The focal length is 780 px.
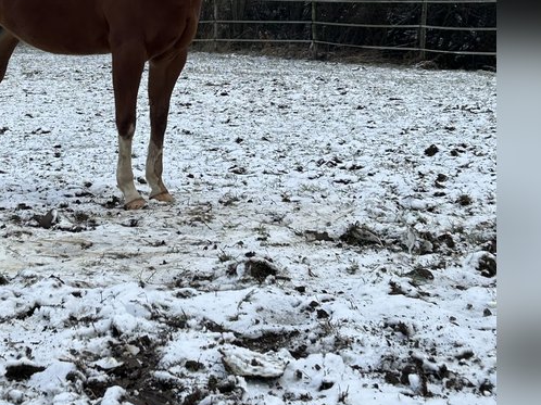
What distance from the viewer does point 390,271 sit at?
3.15m

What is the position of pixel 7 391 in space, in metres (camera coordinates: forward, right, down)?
(2.05, -0.69, 0.50)

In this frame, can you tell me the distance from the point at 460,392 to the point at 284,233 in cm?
150

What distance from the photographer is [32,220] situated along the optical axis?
370cm

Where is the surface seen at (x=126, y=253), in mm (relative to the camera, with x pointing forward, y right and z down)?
(3280, -607, 216)

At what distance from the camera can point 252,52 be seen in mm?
14512

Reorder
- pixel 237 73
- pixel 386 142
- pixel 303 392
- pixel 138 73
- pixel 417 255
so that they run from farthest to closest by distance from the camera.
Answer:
pixel 237 73, pixel 386 142, pixel 138 73, pixel 417 255, pixel 303 392

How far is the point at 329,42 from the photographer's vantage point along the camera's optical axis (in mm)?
13782

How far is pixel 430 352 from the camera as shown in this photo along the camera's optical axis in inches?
96.2

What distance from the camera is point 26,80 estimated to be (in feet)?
33.0

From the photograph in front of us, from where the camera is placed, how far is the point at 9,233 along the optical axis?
3.45m

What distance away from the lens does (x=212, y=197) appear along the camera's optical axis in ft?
14.3

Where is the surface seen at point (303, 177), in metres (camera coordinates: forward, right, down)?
(4.82, 0.19, -0.16)

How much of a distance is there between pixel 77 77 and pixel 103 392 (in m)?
8.94

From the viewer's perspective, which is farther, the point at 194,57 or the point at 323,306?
the point at 194,57

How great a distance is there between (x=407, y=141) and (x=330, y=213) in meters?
2.22

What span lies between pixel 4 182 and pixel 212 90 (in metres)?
4.87

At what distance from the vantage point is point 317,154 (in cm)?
551

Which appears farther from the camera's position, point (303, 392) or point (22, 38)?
point (22, 38)

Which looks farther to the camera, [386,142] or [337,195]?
[386,142]

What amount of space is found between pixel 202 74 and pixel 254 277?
326 inches

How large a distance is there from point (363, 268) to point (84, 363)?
4.29 feet

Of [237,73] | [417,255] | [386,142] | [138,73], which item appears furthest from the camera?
[237,73]
